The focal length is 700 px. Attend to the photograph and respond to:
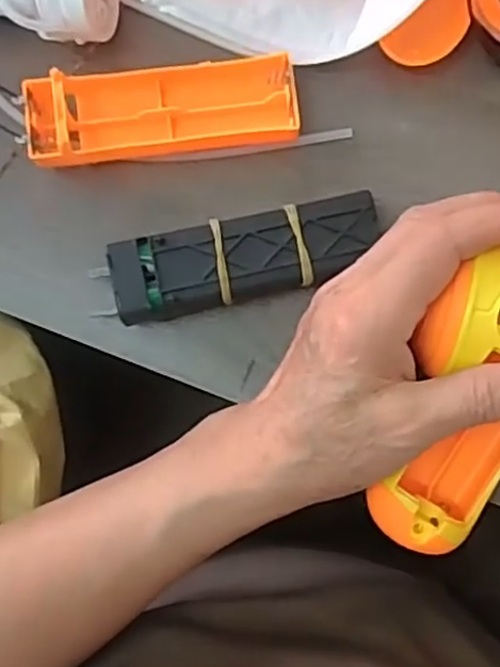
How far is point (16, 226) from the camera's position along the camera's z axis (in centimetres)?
31.1

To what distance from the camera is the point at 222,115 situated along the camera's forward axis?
0.988 ft

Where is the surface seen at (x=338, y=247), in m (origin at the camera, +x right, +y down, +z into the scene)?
(0.036, -0.034, 0.282)

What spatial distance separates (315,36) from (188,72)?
58 millimetres

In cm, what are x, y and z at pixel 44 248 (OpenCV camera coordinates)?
(-8.9, -3.7, 31.0)

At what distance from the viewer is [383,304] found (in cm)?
22.8

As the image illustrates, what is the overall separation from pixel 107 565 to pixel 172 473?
0.04m

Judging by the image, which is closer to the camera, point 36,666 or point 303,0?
point 36,666

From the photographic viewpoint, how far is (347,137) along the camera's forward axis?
0.996 feet

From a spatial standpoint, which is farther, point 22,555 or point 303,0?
point 303,0

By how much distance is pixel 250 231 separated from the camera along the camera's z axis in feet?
0.92

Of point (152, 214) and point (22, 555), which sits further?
point (152, 214)

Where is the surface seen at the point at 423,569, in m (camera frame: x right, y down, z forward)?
(0.104, 0.141, 0.407)

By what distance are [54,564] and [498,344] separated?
0.592 feet

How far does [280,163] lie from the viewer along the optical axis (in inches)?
12.01

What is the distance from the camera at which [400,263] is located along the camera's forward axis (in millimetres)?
232

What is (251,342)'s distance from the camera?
0.30 m

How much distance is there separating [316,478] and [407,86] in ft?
0.57

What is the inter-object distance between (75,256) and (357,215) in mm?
123

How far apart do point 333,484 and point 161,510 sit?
0.06 metres

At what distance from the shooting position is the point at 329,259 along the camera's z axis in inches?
11.09
